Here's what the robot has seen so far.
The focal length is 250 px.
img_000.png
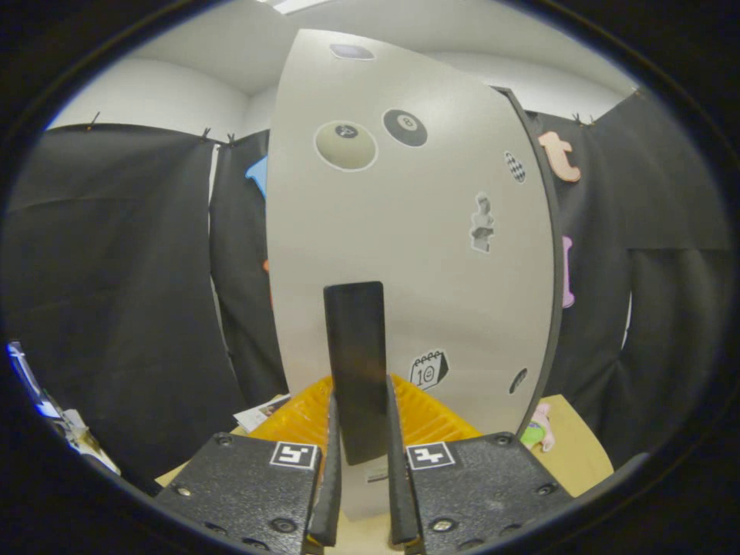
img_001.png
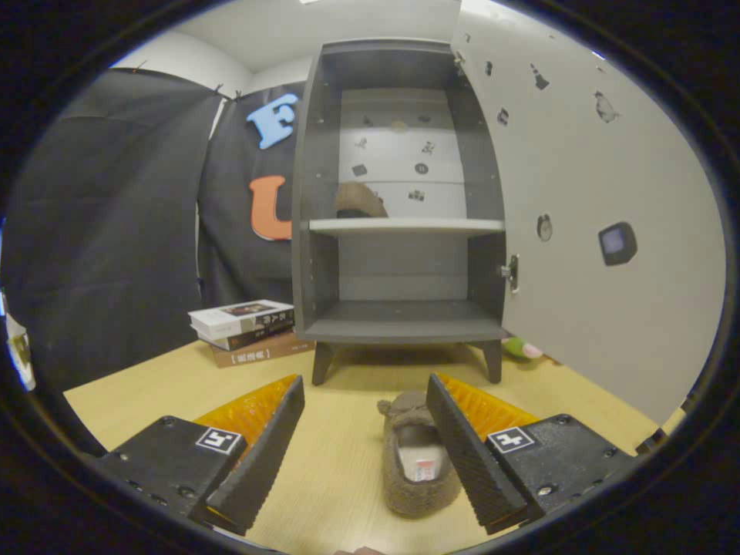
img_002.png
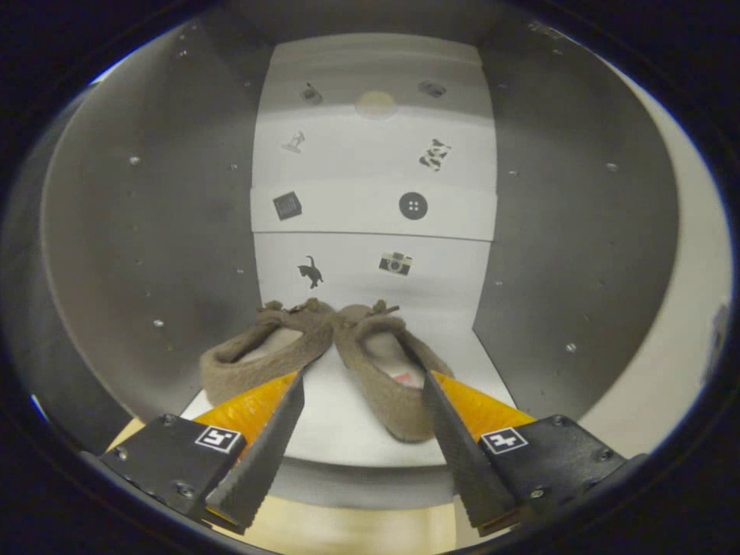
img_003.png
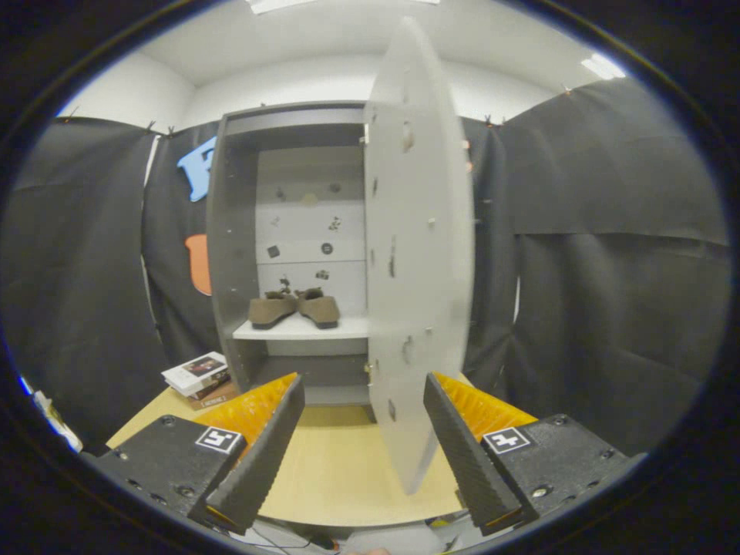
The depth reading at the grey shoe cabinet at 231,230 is 57.7 centimeters.
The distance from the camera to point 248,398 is 10.3 centimeters.
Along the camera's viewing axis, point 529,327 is 101.3 centimeters out.
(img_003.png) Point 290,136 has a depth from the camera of 54.4 centimeters.
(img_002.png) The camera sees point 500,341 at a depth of 26.3 centimeters.
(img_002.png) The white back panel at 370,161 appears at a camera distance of 29.6 centimeters.
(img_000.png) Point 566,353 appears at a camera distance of 74.9 centimeters.
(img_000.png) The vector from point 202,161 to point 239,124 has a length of 83.5 centimeters.
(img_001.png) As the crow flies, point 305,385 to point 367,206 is 40.1 centimeters.
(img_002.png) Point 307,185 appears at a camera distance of 30.9 centimeters.
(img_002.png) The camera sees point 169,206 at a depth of 16.5 centimeters.
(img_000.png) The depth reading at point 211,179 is 92.5 centimeters.
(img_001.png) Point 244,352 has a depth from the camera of 50.0 centimeters.
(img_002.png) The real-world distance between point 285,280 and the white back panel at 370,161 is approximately 23.0 centimeters.
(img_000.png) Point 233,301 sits 89.9 centimeters from the camera.
